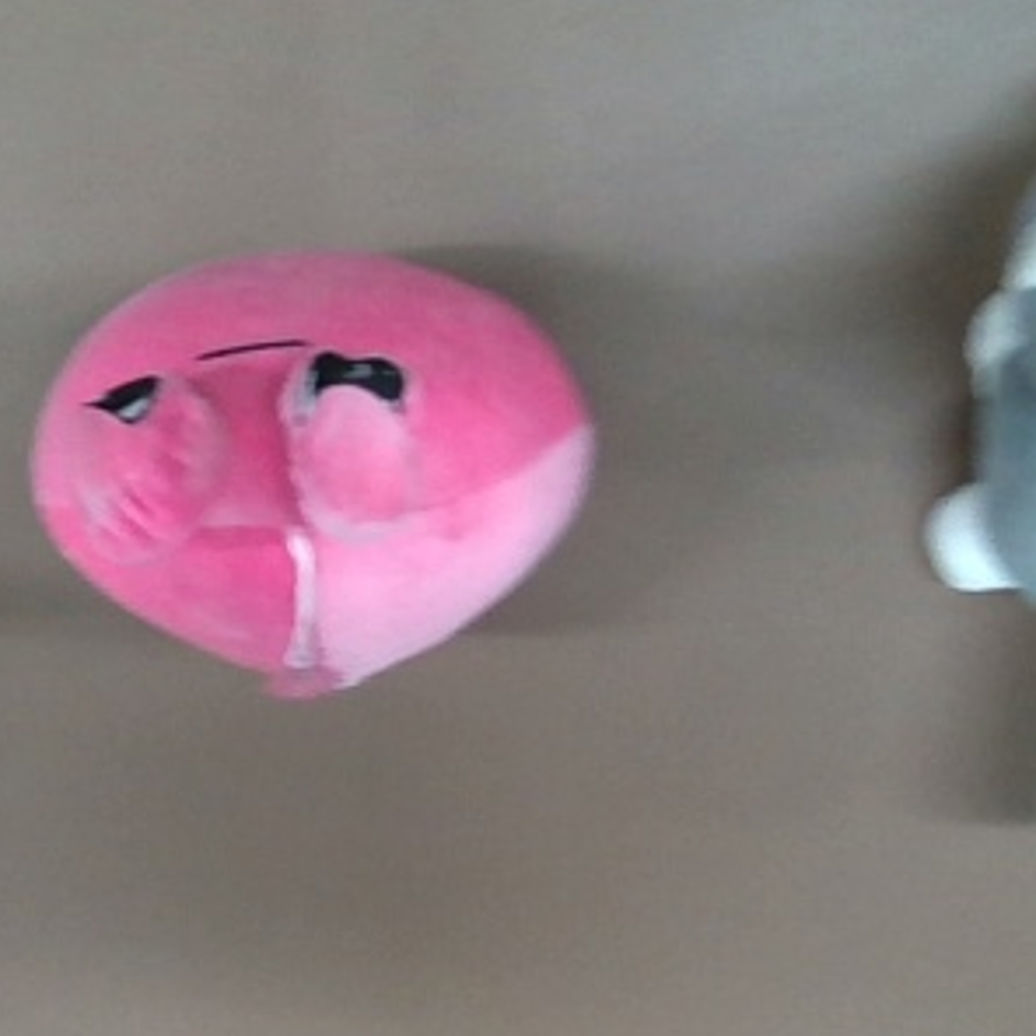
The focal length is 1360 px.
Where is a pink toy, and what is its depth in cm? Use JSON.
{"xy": [306, 456], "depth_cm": 36.1}
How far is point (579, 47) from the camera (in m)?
0.48
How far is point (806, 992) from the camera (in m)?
0.59
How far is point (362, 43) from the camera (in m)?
0.49
